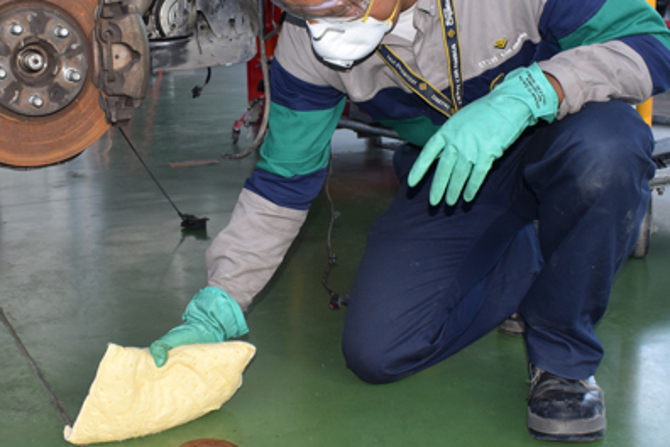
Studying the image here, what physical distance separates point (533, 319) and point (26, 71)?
1189mm

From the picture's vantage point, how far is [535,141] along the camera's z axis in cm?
171

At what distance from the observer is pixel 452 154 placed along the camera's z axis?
1.41 metres

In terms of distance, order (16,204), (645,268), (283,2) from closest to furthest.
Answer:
(283,2), (645,268), (16,204)

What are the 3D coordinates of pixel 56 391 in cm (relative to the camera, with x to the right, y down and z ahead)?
(-57, 35, 176)

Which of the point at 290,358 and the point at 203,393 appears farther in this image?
the point at 290,358

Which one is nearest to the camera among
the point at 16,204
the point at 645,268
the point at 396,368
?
the point at 396,368

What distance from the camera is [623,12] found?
1508 millimetres

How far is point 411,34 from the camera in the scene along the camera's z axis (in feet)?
5.24

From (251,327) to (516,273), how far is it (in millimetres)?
641

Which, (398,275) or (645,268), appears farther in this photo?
(645,268)

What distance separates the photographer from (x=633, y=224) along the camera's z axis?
1545mm

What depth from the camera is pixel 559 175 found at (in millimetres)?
1549

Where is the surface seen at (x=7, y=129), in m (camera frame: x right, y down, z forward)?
(-0.73, -0.21, 1.86)

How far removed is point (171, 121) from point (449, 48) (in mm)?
4379

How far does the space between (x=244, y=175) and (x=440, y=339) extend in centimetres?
221

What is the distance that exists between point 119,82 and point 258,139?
348 mm

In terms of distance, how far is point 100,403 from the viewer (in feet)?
4.84

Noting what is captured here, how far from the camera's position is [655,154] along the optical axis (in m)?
2.65

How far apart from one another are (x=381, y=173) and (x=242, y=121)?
1167 mm

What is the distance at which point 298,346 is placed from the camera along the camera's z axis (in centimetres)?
198

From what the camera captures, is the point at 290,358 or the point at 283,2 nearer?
the point at 283,2

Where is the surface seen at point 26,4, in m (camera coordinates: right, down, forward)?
(-0.68, -0.48, 1.82)
